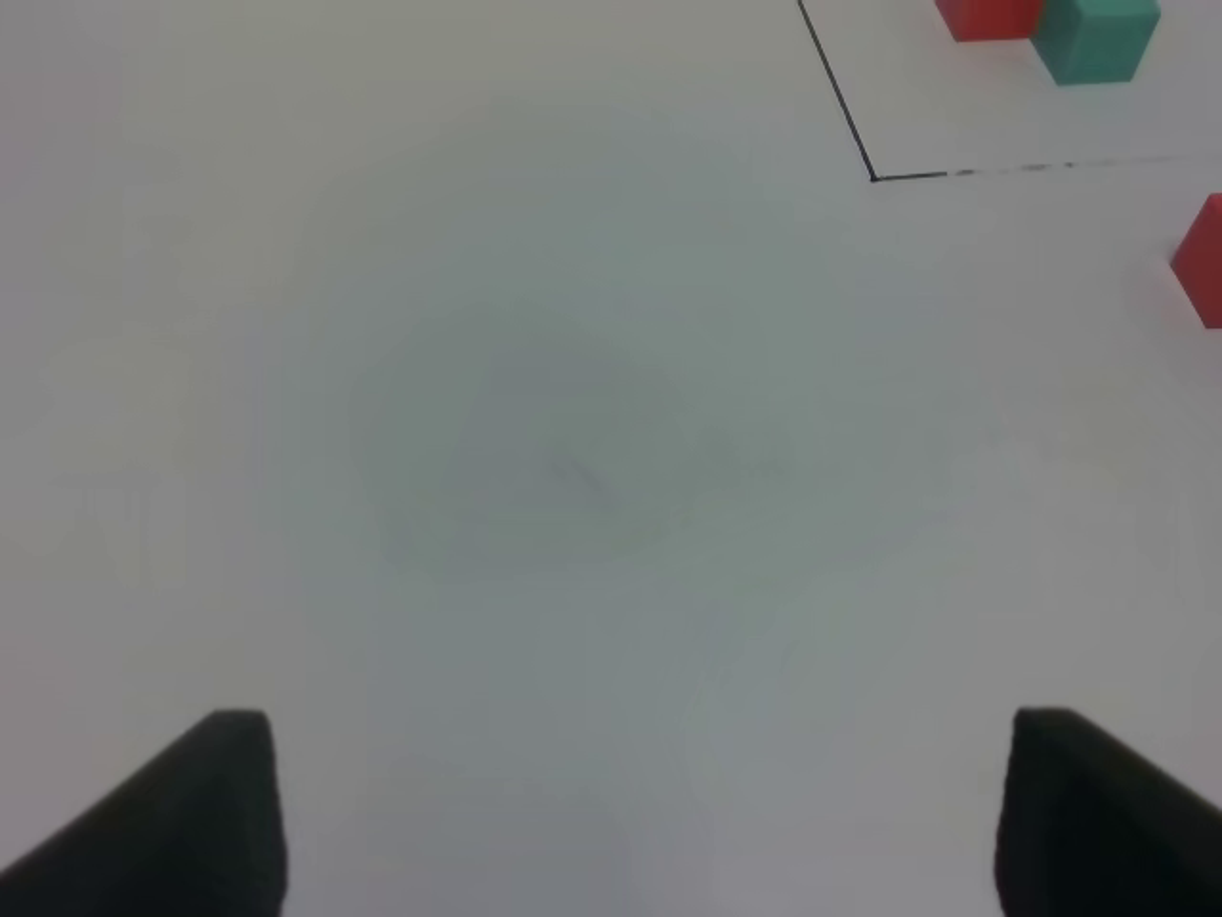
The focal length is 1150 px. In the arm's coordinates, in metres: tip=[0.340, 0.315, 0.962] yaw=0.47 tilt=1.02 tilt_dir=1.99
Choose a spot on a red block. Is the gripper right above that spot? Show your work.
Red block: at (1190, 272)
Going straight down, the gripper lands: below the picture
Offset right in the picture ≈ 0.249 m
Offset up in the picture ≈ 0.290 m
Picture right, in the arm's axes = (cos(yaw), sin(yaw)) = (cos(0.47), sin(0.47)) = (0.892, 0.453)
Picture up, in the arm's axes = (-sin(yaw), cos(yaw)) = (-0.453, 0.892)
Move = offset right × picture right + offset up × picture up = 0.249 × (0.892, 0.453) + 0.290 × (-0.453, 0.892) = (0.091, 0.371) m
New position = tip + move = (0.340, 0.315) + (0.091, 0.371) = (0.431, 0.686) m
Length of the move = √(0.091² + 0.371²) = 0.382 m
Lined up (within 0.02 m)? 0.382 ≥ 0.02, so no
